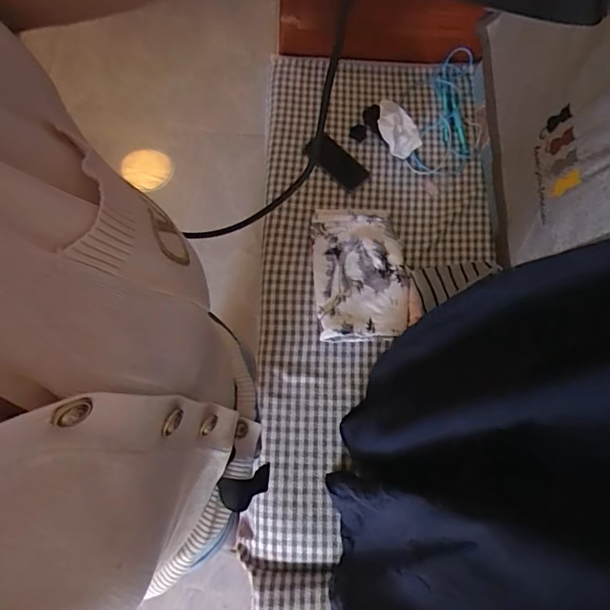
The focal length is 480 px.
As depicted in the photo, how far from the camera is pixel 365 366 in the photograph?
3.311 feet

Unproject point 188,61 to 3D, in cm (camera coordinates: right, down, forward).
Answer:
(-44.9, -93.9, 184.4)

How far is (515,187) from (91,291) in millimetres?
1050

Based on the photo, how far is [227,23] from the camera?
1924mm

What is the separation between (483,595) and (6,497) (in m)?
0.335

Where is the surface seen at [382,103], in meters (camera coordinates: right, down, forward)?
(0.192, -0.501, 1.191)

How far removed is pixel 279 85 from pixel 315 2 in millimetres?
206

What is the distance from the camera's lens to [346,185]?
44.77 inches

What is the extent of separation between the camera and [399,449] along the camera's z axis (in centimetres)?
59.2

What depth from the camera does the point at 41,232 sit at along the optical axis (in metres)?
0.199

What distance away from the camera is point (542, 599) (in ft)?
0.999

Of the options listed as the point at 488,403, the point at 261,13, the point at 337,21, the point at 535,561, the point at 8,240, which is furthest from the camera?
the point at 261,13

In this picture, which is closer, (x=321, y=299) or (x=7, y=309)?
(x=7, y=309)

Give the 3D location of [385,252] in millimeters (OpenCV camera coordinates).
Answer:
(177, -114, 1046)

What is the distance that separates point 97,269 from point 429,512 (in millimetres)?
394

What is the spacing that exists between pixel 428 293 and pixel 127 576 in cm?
84.8

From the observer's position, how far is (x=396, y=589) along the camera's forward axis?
532mm

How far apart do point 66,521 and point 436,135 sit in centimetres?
120.0

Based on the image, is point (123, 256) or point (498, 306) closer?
point (123, 256)

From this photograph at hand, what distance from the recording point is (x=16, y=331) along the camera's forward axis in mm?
196

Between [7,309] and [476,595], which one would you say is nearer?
[7,309]

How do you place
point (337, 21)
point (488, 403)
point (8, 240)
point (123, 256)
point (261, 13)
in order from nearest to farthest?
point (8, 240) → point (123, 256) → point (488, 403) → point (337, 21) → point (261, 13)

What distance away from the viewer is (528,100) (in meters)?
1.068
